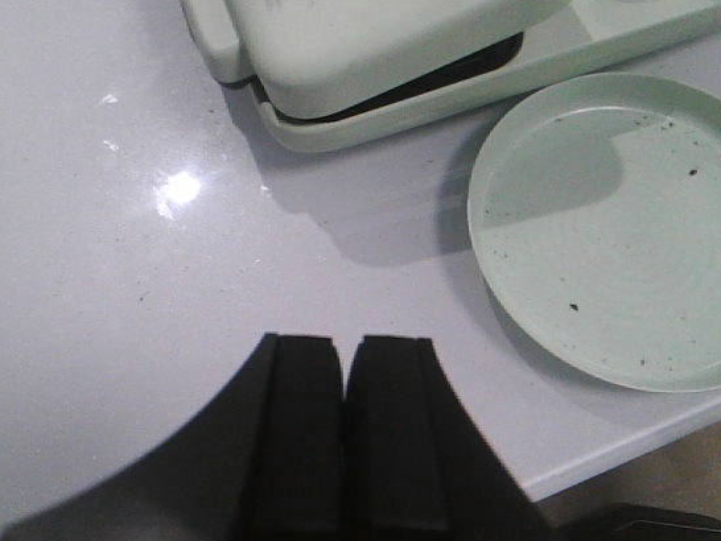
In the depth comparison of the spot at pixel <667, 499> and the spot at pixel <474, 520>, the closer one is the spot at pixel <474, 520>.
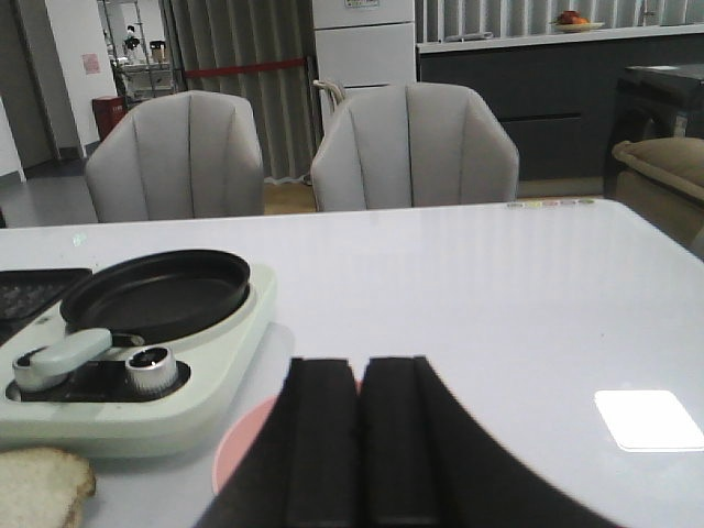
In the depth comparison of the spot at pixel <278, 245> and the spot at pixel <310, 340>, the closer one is the spot at pixel <310, 340>.
